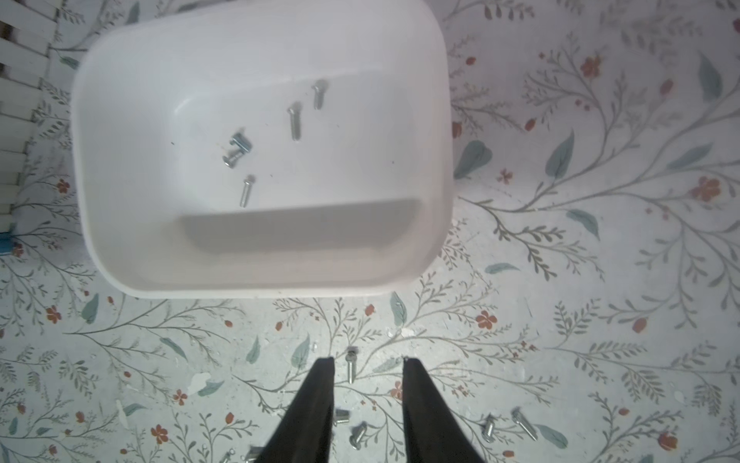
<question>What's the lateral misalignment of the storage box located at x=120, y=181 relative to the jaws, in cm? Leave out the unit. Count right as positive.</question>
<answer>-18.9</answer>
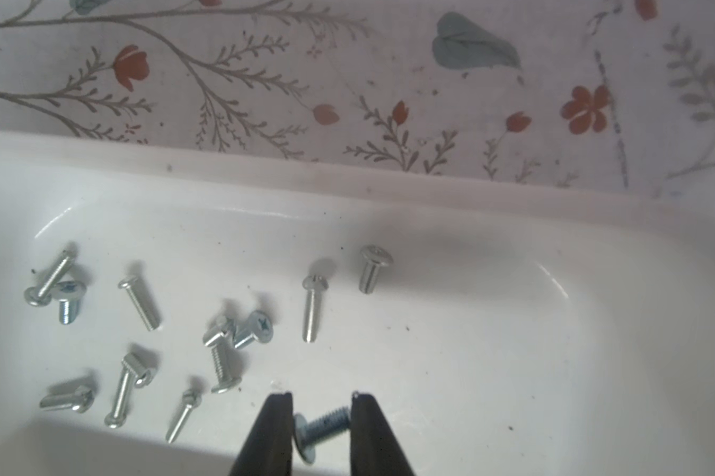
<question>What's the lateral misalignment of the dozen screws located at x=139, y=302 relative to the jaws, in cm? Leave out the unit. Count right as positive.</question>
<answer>-7.4</answer>
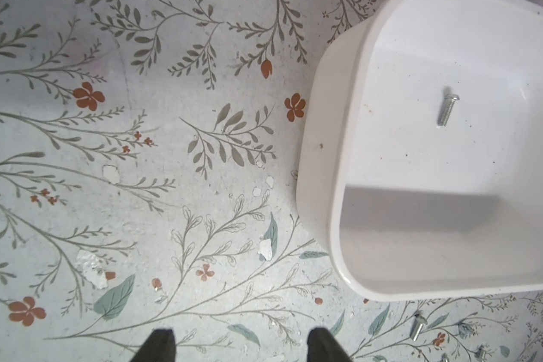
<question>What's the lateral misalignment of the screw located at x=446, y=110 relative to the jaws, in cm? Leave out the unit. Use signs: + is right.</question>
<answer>15.2</answer>
